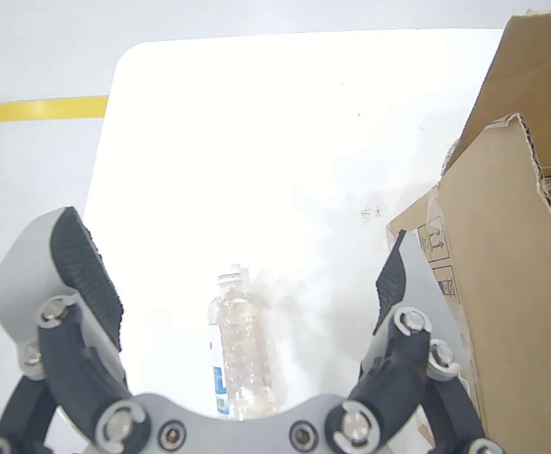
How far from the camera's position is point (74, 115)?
45.91 inches

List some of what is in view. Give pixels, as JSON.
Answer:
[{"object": "clear plastic bottle", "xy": [243, 347]}, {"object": "box", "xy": [510, 275]}]

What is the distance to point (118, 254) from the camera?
1.361 feet

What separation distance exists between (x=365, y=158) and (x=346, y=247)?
122mm

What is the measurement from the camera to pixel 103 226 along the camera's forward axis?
424 mm

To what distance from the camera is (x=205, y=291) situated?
1.308ft

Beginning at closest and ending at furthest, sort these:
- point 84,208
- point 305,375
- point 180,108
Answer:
point 305,375
point 180,108
point 84,208

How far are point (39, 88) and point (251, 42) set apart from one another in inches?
50.43

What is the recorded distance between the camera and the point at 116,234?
42.1 centimetres

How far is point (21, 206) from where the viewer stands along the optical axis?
1102 millimetres

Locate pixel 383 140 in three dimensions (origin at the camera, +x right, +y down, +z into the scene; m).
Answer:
(0.144, -0.116, 0.424)

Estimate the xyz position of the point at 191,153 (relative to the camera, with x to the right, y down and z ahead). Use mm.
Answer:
(-123, -108, 439)

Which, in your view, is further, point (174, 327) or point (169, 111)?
point (169, 111)

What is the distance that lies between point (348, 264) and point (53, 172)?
1243 mm

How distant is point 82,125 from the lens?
1.154 metres

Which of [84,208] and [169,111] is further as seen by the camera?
[84,208]

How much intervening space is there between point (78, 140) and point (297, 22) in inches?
38.80

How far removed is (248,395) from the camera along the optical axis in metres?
0.354
